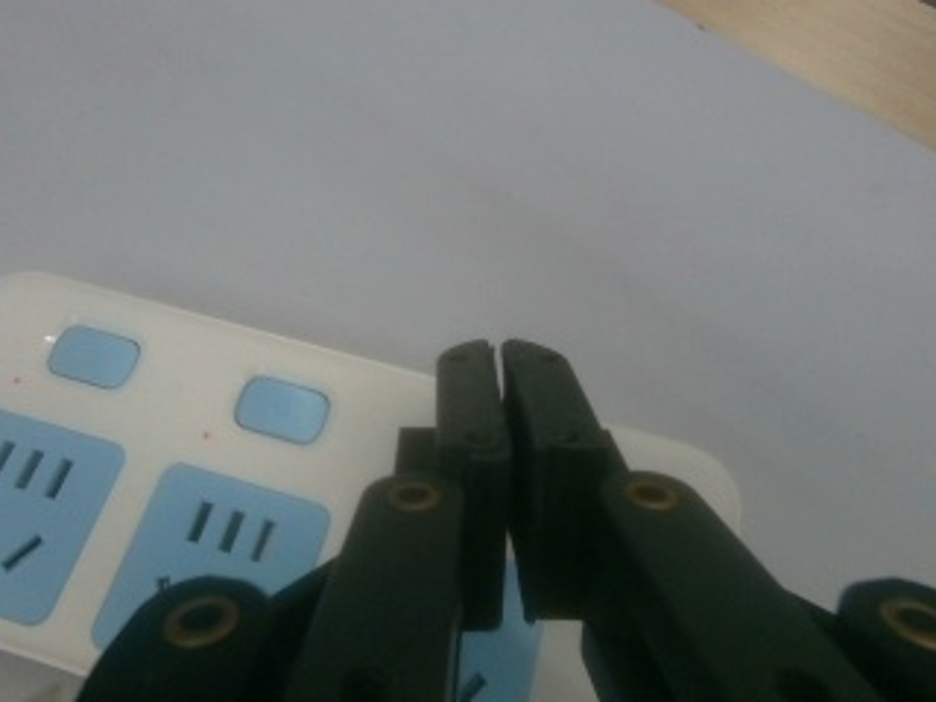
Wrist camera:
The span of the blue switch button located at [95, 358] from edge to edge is 1.0 centimeters.
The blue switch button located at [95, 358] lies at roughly 13.2 centimeters from the camera.
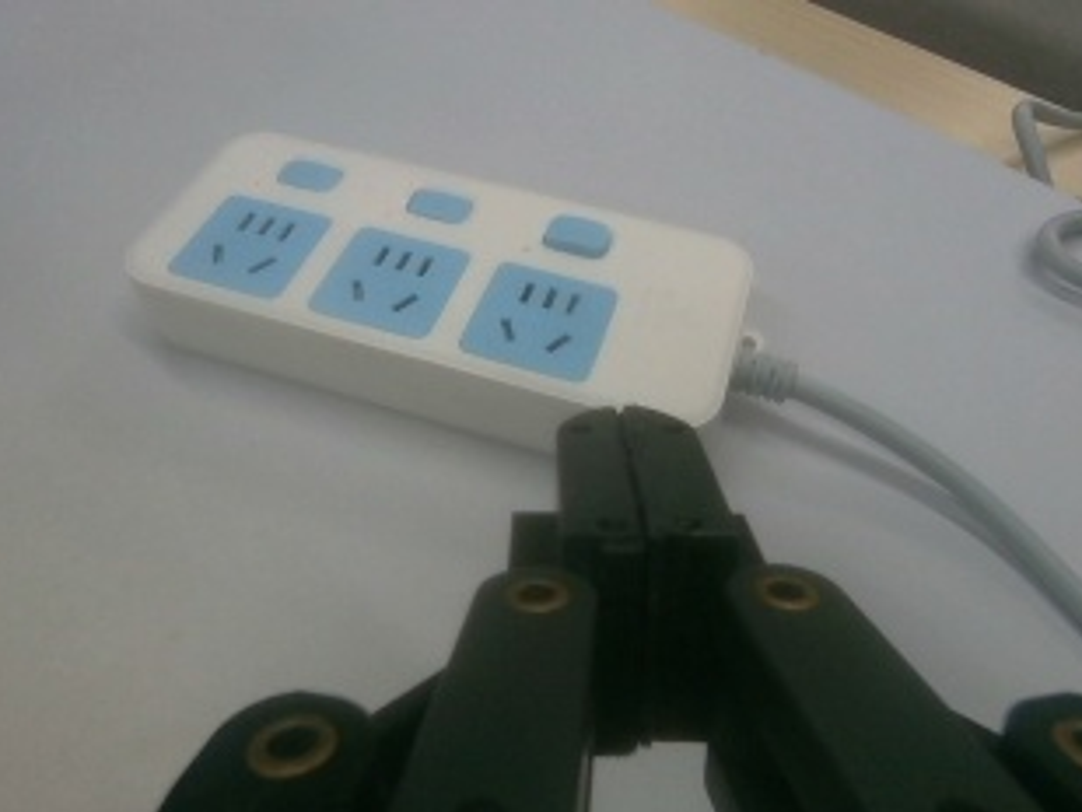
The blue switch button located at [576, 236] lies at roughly 21.4 centimeters from the camera.
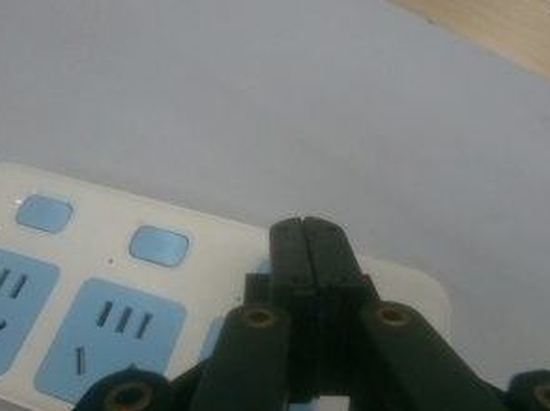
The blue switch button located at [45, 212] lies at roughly 13.6 centimeters from the camera.
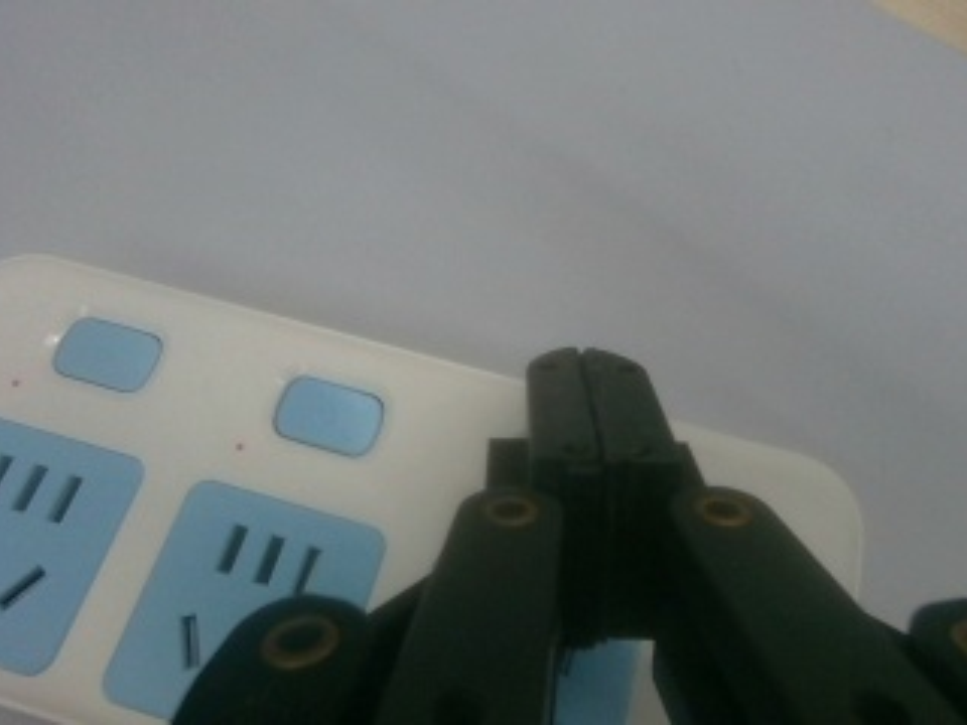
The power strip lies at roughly 10.9 centimeters from the camera.
